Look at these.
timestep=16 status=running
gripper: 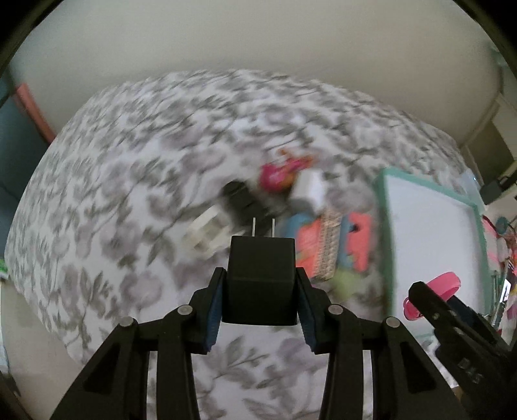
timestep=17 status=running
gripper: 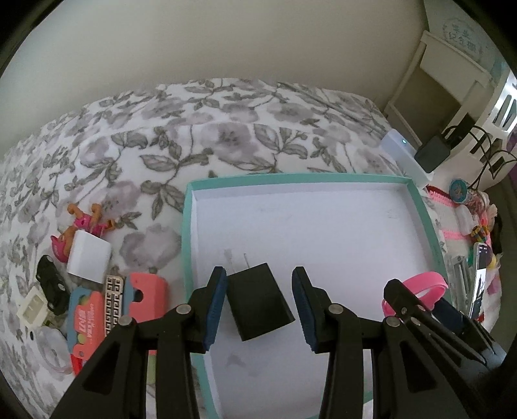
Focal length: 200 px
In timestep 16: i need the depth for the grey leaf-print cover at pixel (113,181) 25.4 cm
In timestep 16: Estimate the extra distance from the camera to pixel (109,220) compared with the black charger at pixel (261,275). 12.7 cm
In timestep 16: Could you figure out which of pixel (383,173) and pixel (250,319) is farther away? Pixel (383,173)
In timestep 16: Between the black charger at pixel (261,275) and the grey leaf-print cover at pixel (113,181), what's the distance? 29.5 cm
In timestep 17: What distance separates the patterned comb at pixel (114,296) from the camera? 13.0 cm
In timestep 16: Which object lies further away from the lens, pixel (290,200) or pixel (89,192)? Pixel (89,192)
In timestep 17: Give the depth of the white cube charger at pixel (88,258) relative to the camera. 12.5 cm
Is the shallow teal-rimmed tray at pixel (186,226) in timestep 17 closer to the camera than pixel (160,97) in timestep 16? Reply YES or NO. YES
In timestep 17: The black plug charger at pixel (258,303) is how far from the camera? 13.1 cm
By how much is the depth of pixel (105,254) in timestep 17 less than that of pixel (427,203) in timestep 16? 9.5 cm
